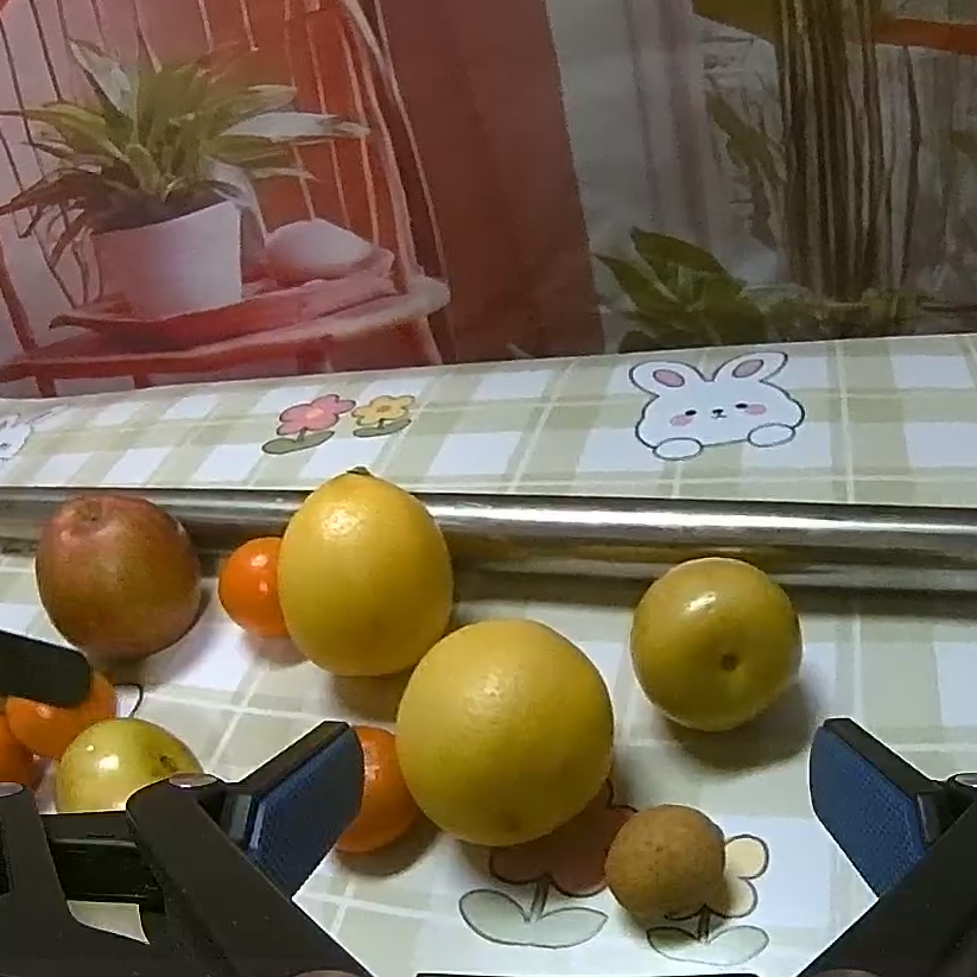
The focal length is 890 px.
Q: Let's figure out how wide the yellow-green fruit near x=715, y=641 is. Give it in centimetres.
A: approximately 4.7 cm
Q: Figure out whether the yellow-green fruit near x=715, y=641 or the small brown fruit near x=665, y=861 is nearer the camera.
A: the small brown fruit
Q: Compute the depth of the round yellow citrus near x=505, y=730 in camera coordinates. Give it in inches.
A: approximately 8.2 in
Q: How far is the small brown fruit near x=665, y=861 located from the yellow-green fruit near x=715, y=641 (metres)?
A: approximately 0.060 m
